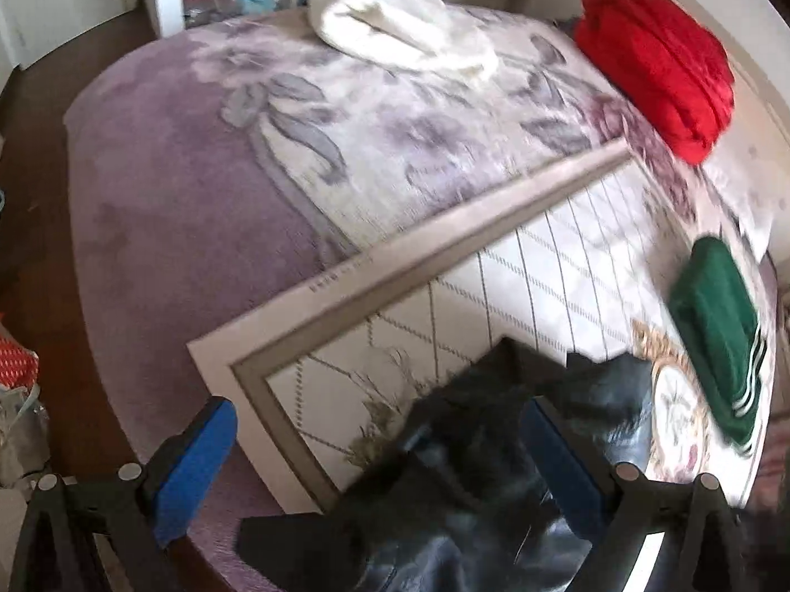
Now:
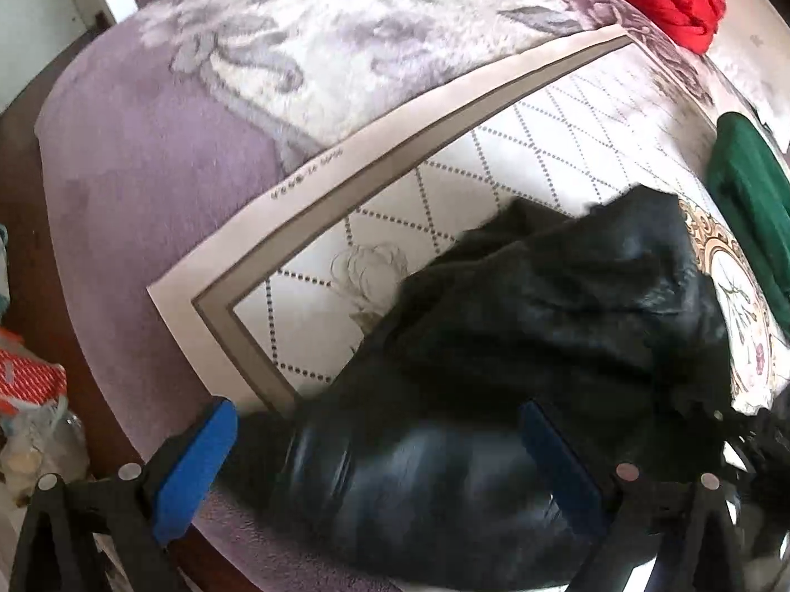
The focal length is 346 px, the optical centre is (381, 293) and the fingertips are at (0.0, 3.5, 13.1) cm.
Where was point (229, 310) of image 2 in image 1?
[263, 381]
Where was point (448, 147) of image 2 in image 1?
[457, 266]
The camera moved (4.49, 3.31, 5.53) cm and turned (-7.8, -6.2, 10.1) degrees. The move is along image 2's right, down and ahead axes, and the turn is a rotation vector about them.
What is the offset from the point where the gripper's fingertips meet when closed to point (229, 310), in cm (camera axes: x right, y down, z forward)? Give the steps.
Match in image 1: (263, 381)
Lens distortion: small
With the camera's turn undone = (263, 381) rotated by (7.8, 6.2, -10.1) degrees = (318, 346)
Disparity in x = 318 - 229 = 89 px
Pixels from centre = 318 - 381 = -63 px
Depth = (focal length × move right - pixels from centre × move ahead) / disparity = (346 × 4.49 - (-63) × 5.53) / 89 = (1553.54 - (-348.39)) / 89 = 1901.93 / 89 = 21.4 cm
Right of the camera ≈ -10.1 cm
Down from the camera ≈ 1.1 cm
From the fingertips = (right, down, depth) - fingertips = (-10.1, 1.1, 21.4) - (0.0, 3.5, 13.1) = (-10.1, -2.4, 8.3) cm
Is that point where the fingertips would close? no
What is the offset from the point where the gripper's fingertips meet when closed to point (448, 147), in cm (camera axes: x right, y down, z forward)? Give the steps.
Match in image 1: (457, 266)
Lens distortion: too large to triangulate
Depth ≈ 25.1 cm
Right of the camera ≈ 5.3 cm
Down from the camera ≈ -11.5 cm
From the fingertips = (right, down, depth) - fingertips = (5.3, -11.5, 25.1) - (0.0, 3.5, 13.1) = (5.3, -15.0, 12.0) cm
Is that point where the fingertips would close? no
